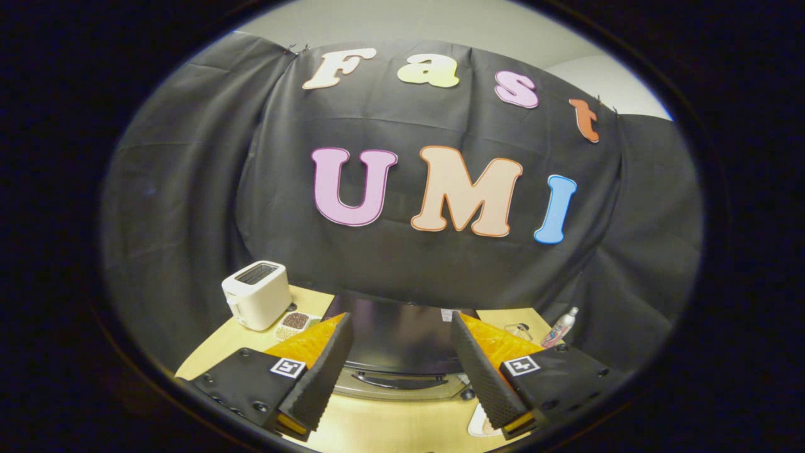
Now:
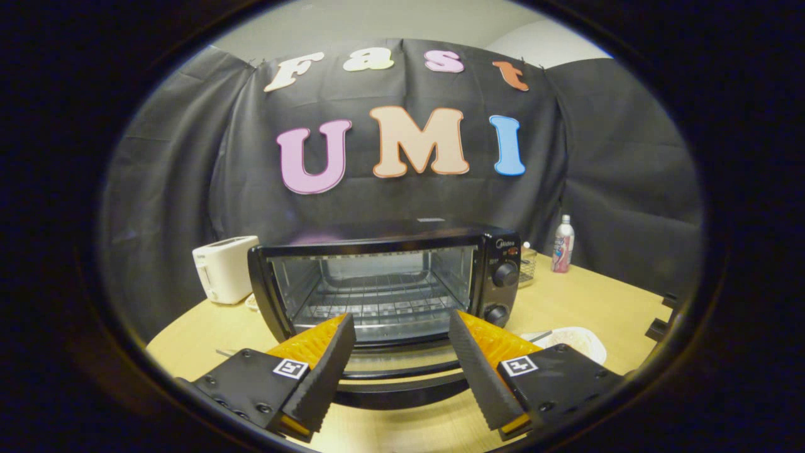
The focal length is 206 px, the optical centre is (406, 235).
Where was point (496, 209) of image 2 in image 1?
[520, 276]
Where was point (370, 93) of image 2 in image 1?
[425, 120]
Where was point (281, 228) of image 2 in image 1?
[309, 249]
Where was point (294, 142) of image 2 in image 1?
[331, 165]
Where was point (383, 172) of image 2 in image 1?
[421, 225]
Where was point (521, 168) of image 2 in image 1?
[559, 237]
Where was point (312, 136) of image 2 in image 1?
[352, 161]
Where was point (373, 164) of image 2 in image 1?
[413, 213]
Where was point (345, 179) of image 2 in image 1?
[381, 220]
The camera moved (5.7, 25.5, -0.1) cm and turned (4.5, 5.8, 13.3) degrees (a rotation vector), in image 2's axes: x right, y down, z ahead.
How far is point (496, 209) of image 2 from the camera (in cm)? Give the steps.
In image 1: (520, 276)
Lens distortion: too large to triangulate
Depth ≈ 76.9 cm
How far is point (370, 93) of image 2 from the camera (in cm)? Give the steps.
In image 1: (425, 120)
Lens distortion: too large to triangulate
Depth ≈ 62.4 cm
